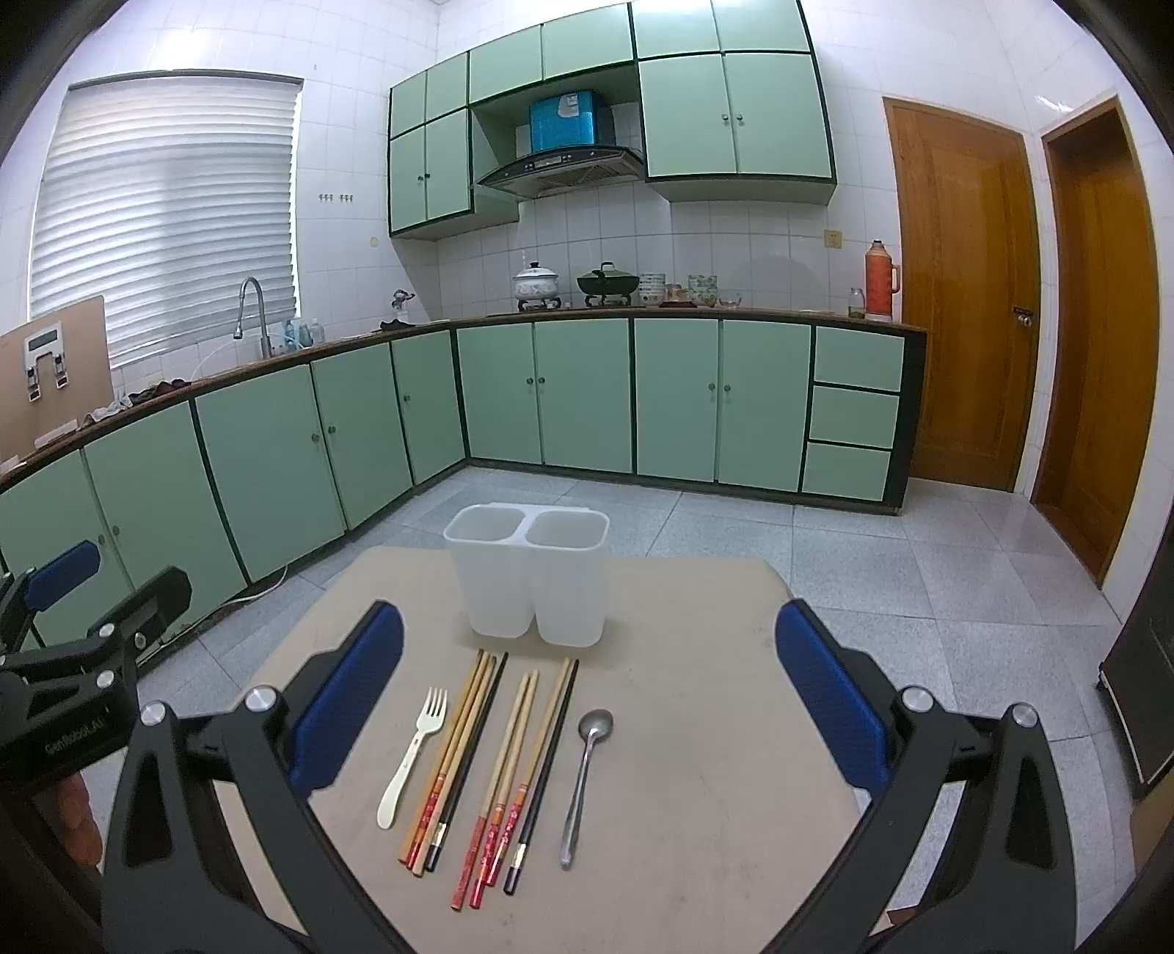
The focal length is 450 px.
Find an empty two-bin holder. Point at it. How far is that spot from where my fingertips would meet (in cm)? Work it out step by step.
Where the fingertips would meet: pixel (594, 605), depth ≈ 12.9 cm
Empty two-bin holder: pixel (529, 580), depth ≈ 41.2 cm
Forward = object depth − fingertip depth = 41.2 − 12.9 = 28.3 cm
Right of the fingertips ≈ -5.8 cm
Down from the fingertips ≈ 5.7 cm
Distance = √(forward² + right² + down²) = √(28.3² + (-5.8)² + 5.7²) = 29.4 cm
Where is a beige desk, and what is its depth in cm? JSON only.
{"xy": [698, 734], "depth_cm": 32.1}
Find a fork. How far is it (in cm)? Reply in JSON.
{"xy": [413, 756], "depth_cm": 29.8}
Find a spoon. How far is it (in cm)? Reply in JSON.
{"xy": [585, 782], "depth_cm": 28.7}
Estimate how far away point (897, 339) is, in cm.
133.8
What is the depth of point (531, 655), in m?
0.424
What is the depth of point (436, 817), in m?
0.248
